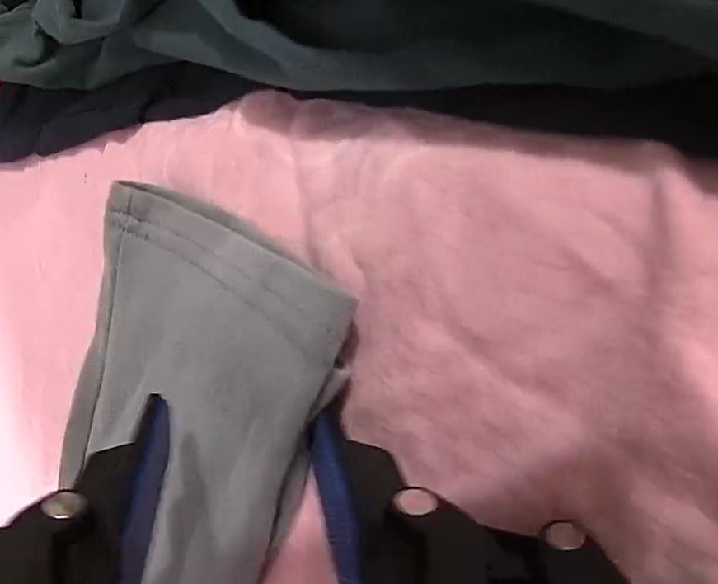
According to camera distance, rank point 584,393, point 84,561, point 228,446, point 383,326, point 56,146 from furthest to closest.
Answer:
point 56,146 → point 228,446 → point 383,326 → point 584,393 → point 84,561

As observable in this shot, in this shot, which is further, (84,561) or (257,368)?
(257,368)

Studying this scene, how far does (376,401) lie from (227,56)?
0.343 feet

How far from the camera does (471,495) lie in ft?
0.321

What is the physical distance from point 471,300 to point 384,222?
2.9cm

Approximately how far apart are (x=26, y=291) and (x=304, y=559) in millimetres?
233

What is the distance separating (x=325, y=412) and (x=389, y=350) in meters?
0.023

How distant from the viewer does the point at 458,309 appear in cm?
10.6

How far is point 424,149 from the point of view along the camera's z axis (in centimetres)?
11.2

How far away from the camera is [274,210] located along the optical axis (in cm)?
14.0

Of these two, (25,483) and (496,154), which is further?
(25,483)

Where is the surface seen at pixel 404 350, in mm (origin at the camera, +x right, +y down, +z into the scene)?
(10, 13, 112)

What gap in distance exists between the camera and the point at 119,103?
191 millimetres

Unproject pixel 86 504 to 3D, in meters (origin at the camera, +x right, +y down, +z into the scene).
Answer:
(-0.043, 0.036, 0.068)

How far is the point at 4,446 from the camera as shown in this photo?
0.279 meters

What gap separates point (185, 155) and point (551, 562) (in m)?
0.163

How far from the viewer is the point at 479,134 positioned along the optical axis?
103mm

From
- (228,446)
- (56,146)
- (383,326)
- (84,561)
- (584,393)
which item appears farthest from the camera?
(56,146)

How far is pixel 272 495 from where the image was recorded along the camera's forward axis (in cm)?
13.0

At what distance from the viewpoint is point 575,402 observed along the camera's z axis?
0.287 feet

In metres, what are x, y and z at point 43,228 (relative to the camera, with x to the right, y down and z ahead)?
(-0.173, -0.036, 0.238)

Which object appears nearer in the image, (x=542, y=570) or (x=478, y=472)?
(x=542, y=570)

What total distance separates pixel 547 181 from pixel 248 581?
13.4 centimetres
